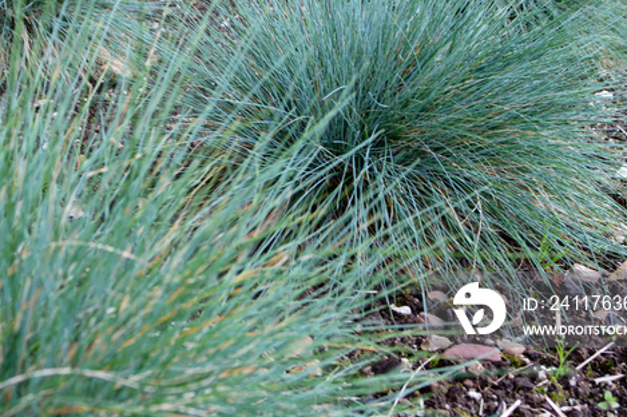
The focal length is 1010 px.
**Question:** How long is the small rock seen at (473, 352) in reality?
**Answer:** Approx. 4.8 centimeters.

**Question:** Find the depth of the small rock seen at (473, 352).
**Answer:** Approx. 83.4 centimeters.

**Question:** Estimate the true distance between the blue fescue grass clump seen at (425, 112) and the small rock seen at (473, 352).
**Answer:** Approx. 20.9 centimeters.

